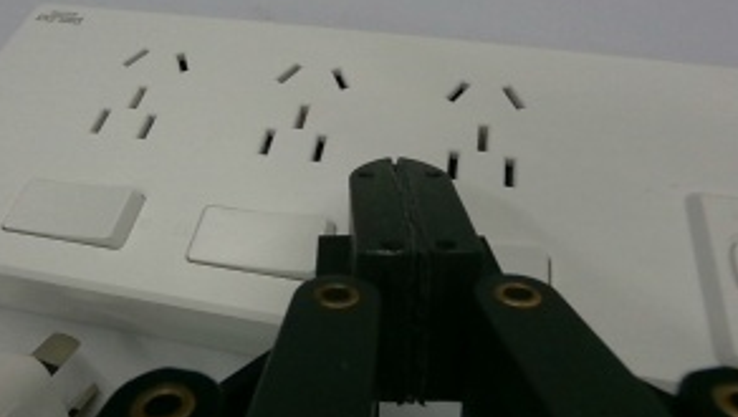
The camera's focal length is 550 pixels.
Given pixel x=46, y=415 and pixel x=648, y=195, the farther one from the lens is pixel x=648, y=195.
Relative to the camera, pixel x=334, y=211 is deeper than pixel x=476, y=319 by 4.4 centimeters.
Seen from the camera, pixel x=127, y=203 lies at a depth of 12.0 centimeters.
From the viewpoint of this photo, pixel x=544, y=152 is 12.6 centimeters away.
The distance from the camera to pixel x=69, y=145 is 13.0 centimeters.
